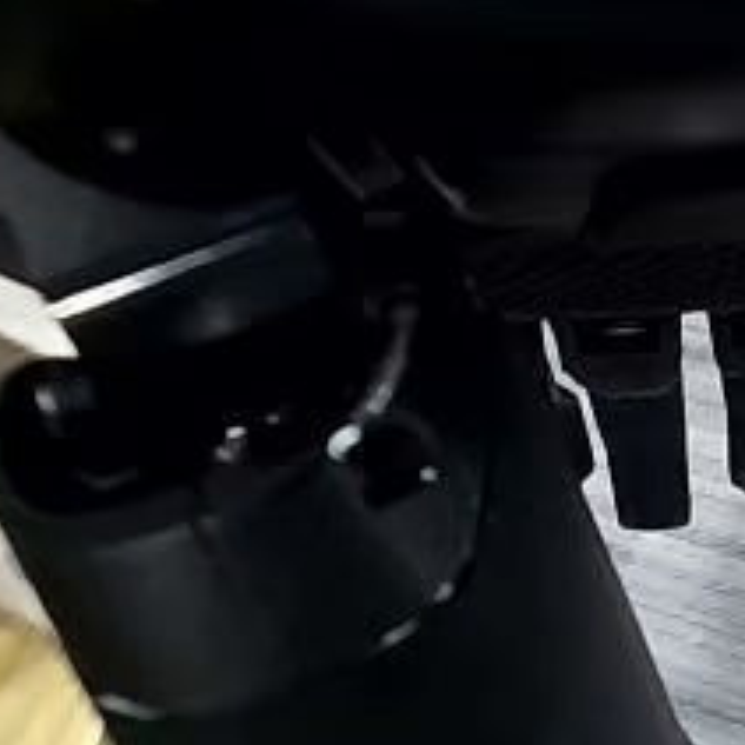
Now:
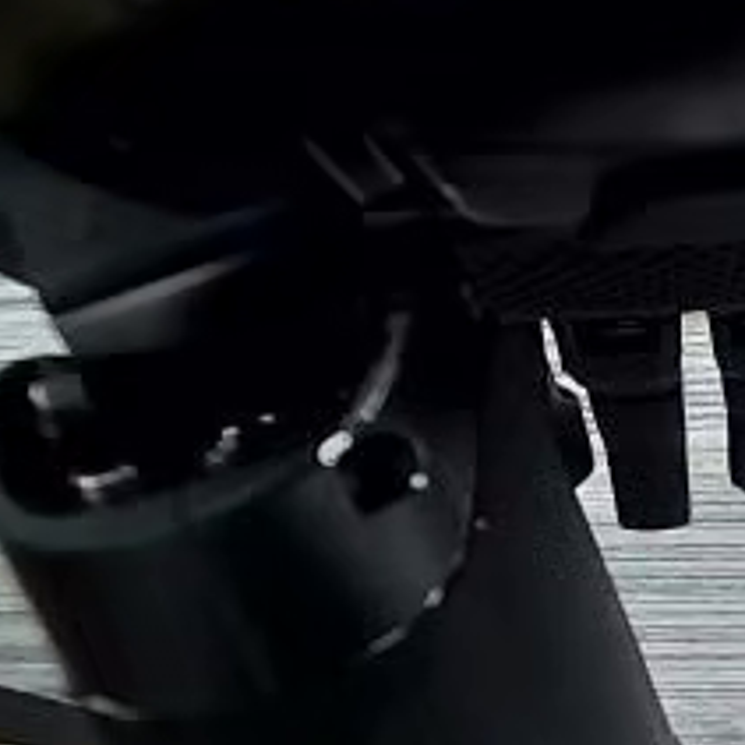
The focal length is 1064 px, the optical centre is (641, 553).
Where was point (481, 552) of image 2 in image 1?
on the gripper
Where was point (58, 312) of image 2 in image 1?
on the gripper
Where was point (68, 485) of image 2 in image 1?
on the gripper
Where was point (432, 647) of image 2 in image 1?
on the gripper
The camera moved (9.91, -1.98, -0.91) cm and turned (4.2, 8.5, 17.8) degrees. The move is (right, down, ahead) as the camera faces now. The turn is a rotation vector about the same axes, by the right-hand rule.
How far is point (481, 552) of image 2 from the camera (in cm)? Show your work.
In image 1: it moves with the camera, so can't triangulate
Estimated depth ≈ 7.1 cm
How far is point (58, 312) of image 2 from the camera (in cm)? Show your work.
In image 1: it moves with the camera, so can't triangulate
Estimated depth ≈ 6.4 cm
